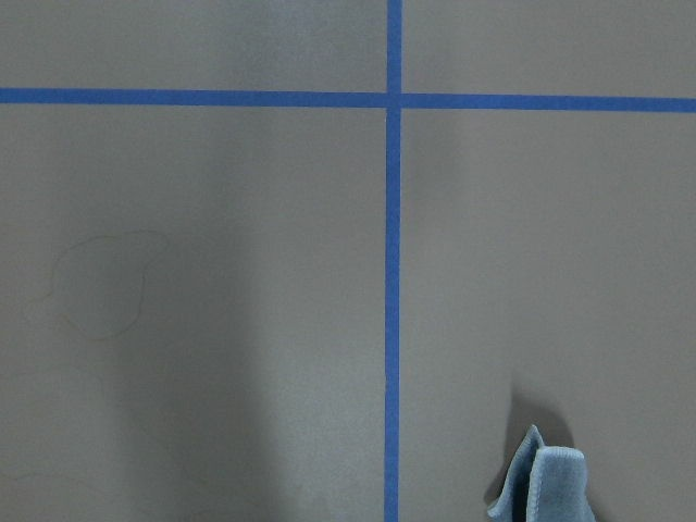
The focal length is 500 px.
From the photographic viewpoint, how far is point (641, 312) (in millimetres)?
360

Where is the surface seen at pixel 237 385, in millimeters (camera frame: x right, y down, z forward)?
(-77, 87, 346)

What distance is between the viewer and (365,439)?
0.352 meters

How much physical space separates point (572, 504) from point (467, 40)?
0.318 m

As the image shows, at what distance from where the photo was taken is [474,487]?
0.358 metres

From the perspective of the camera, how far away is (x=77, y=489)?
342 millimetres

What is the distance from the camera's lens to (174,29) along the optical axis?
0.333 m

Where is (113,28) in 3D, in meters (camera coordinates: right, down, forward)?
(-0.155, -0.152, 0.330)

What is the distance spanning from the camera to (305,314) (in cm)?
34.6

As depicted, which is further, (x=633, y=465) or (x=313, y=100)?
(x=633, y=465)

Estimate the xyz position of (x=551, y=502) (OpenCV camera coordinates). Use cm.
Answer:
(13.3, 16.0, 33.0)

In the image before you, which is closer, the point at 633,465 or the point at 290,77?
the point at 290,77

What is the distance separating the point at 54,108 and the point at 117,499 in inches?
10.52

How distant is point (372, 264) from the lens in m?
0.347

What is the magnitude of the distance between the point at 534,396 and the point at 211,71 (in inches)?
12.47

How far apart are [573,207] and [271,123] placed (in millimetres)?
218

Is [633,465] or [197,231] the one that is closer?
[197,231]

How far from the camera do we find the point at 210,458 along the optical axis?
0.346m

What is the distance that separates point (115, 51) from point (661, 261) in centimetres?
40.3

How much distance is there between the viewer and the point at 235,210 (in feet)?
1.116

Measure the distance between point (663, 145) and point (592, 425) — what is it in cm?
20.7
